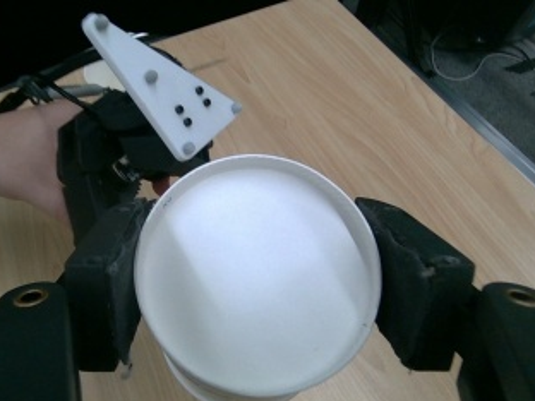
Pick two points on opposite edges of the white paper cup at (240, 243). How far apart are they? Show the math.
Real size ~ 5.2 cm
Endpoints: (200, 167), (315, 384)
Size in pixels = sqrt((315 - 200)**2 + (384 - 167)**2) = 246 px
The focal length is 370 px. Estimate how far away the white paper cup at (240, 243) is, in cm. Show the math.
Depth = focal length * real size / size in pixels = 370 * 5.2 / 246 = 7.8 cm
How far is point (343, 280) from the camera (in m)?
0.081
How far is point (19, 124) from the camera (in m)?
0.235
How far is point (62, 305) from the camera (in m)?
0.065
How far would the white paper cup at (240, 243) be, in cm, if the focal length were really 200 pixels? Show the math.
Depth = focal length * real size / size in pixels = 200 * 5.2 / 246 = 4.2 cm
